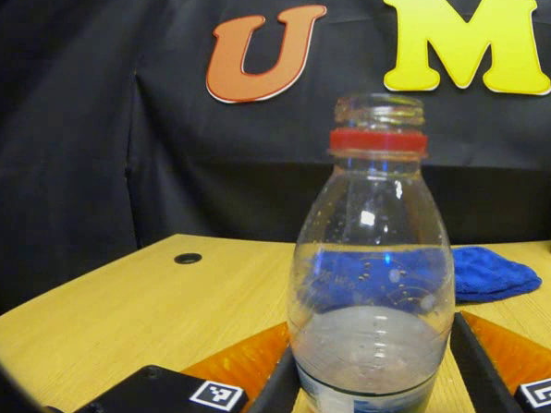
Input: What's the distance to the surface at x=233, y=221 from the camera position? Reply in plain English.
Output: From the viewpoint of this photo, the surface at x=233, y=221 is 25.2 inches away.
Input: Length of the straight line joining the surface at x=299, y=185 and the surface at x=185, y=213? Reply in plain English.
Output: Going straight from the surface at x=299, y=185 to the surface at x=185, y=213 covers 12.4 inches.
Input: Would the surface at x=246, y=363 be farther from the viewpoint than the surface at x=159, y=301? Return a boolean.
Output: False
